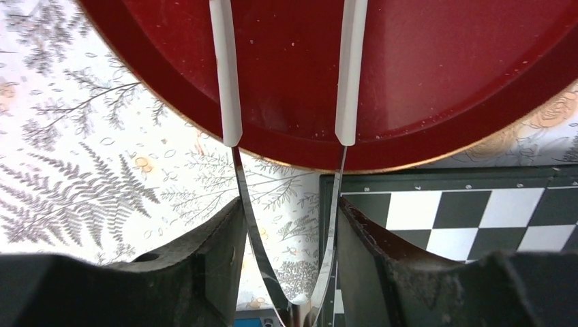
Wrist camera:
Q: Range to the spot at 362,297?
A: 8.6 centimeters
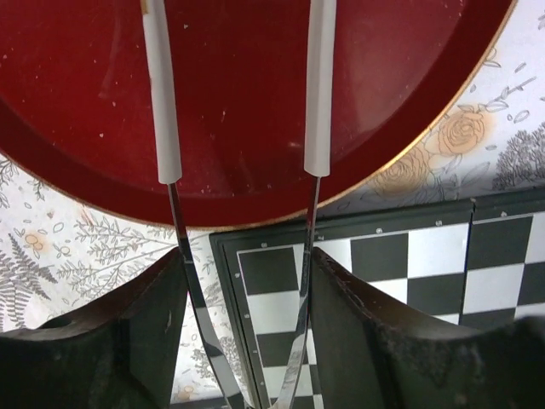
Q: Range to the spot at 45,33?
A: 18.9 centimeters
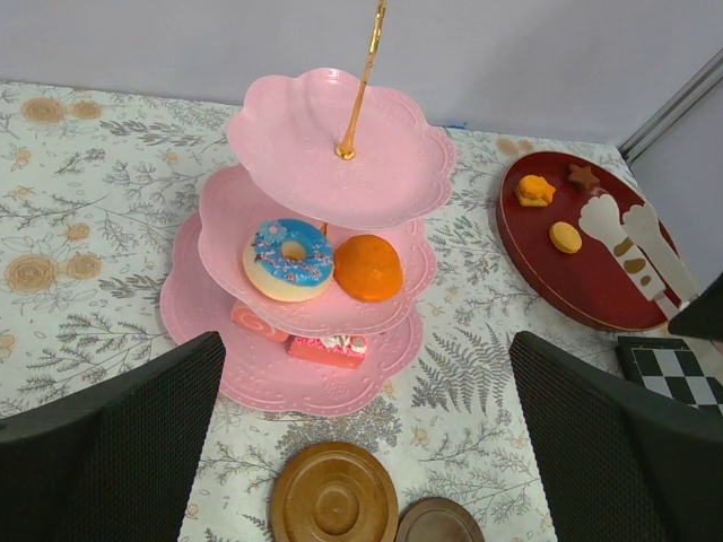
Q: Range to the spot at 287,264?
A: 35.8 centimeters
